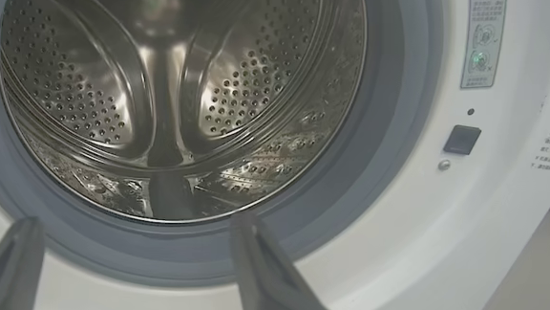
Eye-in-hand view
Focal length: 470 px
### Work out how far point (392,263) is from the camera's viewpoint.
43.8 cm.

### Which is nearer in depth, point (80,211) or point (247,160)?
Point (80,211).

### Which one is closer up, point (314,252) or point (516,292)?
Point (314,252).

### From where this photo was taken, how far away is point (486,167)?
41.4 cm.

### From the camera, how far is point (483,200)?
41.7 cm.

### Between point (392,263) and point (314,252), what's the distance?
7.0 cm.

### How far does point (80,211) sit from point (483,200)?
32.3 cm.

